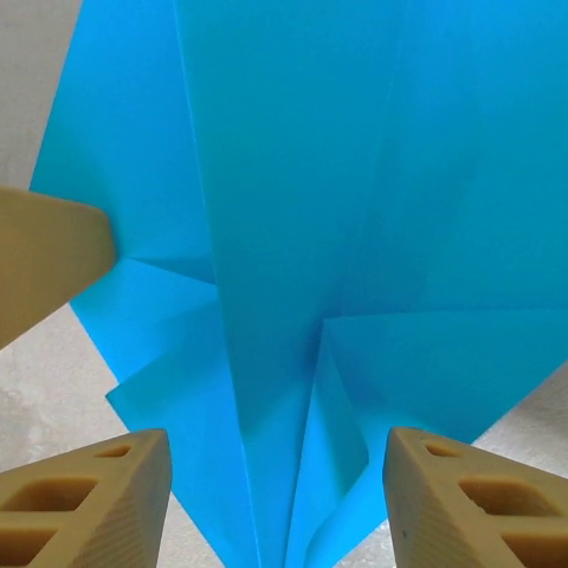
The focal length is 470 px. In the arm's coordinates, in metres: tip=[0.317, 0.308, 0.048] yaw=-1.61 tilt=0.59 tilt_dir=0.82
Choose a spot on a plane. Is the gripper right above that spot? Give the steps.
Plane: at (373, 178)
Where the gripper would land: (322, 411)
Offset right in the image ≈ 0.010 m
Offset up in the image ≈ 0.056 m
Image right, in the arm's axes = (cos(yaw), sin(yaw)) = (cos(-1.61), sin(-1.61)) = (-0.039, -0.999)
Image up, in the arm's axes = (-sin(yaw), cos(yaw)) = (0.999, -0.039)
Move = offset right × image right + offset up × image up = 0.010 × (-0.039, -0.999) + 0.056 × (0.999, -0.039) = (0.056, -0.012) m
Target = tip + move = (0.317, 0.308) + (0.056, -0.012) = (0.373, 0.296) m
Distance to move = √(0.056² + (-0.012)²) = 0.057 m
Lined up (within 0.02 m)? 0.057 ≥ 0.02, so no
